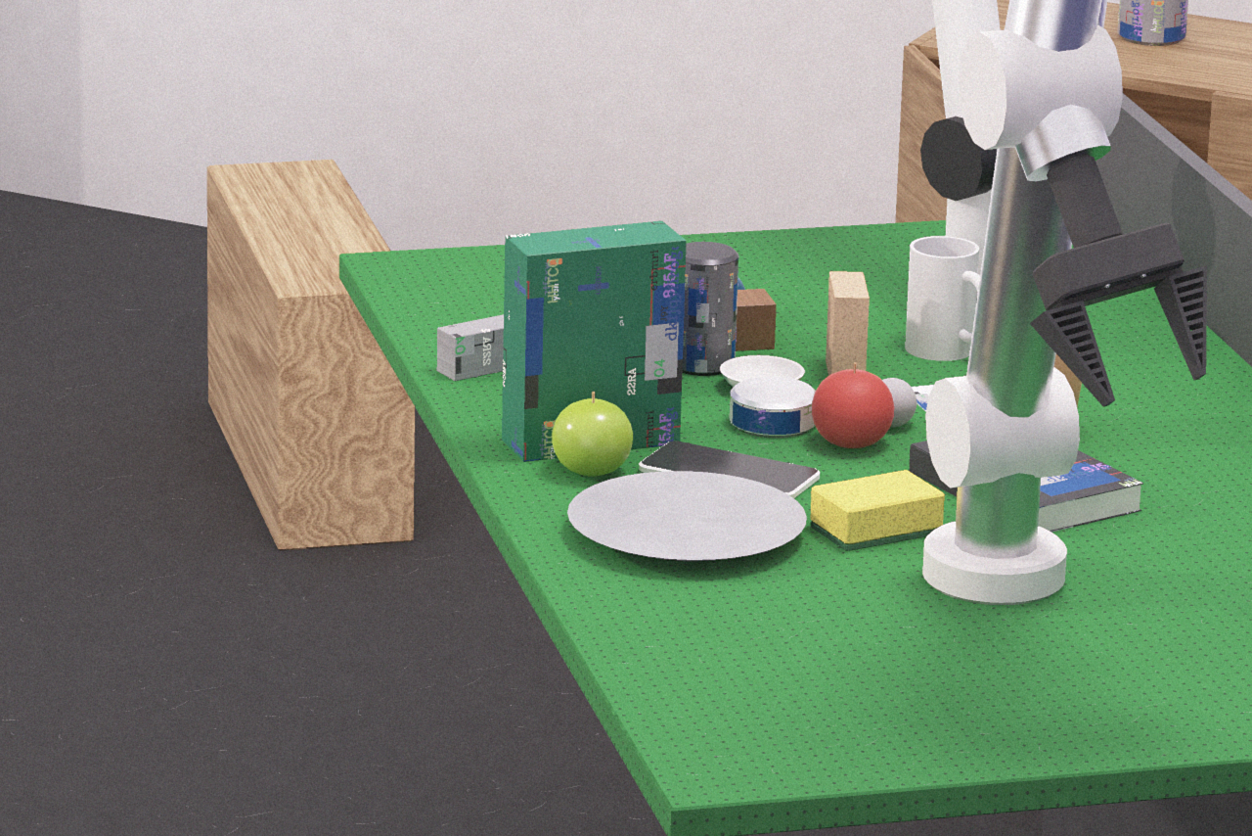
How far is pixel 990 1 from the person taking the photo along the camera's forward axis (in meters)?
4.73

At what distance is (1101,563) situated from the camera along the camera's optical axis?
13.884 ft

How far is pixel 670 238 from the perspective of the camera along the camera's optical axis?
4.42 m

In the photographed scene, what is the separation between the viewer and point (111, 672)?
20.302 ft

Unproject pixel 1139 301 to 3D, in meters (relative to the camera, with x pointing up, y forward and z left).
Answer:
(0.123, 4.919, -0.540)

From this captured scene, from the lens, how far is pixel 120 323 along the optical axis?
747.8 cm

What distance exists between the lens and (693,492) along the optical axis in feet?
14.25

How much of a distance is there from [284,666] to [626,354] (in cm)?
188.4

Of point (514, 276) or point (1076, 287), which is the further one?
point (514, 276)

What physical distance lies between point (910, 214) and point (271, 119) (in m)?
2.12

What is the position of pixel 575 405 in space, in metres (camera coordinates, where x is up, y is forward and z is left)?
(0.011, 4.387, 0.047)

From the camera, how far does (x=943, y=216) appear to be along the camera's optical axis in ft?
19.07

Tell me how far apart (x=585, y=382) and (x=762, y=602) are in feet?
1.29

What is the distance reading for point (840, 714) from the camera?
3.90 m

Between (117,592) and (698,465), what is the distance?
217.7 cm

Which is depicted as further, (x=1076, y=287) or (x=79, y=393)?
(x=79, y=393)

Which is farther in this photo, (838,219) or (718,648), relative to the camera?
(838,219)

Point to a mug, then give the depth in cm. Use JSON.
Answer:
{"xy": [941, 298], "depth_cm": 470.5}

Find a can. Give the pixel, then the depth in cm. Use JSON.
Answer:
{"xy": [772, 407], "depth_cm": 449.6}
